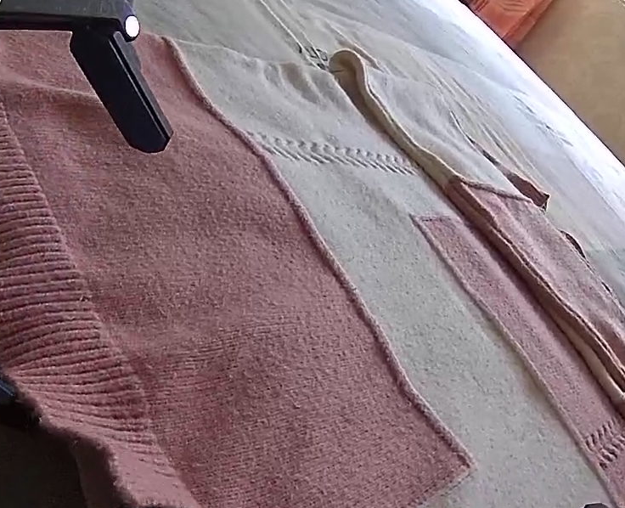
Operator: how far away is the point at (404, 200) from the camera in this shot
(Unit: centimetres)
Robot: Around 39.8cm.
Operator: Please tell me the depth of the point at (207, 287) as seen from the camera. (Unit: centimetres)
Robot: I'd estimate 24.0cm.
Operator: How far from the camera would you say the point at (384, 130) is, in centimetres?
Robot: The camera is 48.3cm from the point at (384, 130).
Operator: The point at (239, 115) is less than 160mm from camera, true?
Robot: no
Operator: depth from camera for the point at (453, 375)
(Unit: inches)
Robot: Its depth is about 11.5in.
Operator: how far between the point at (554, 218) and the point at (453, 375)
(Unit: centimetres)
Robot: 37.2cm or so.
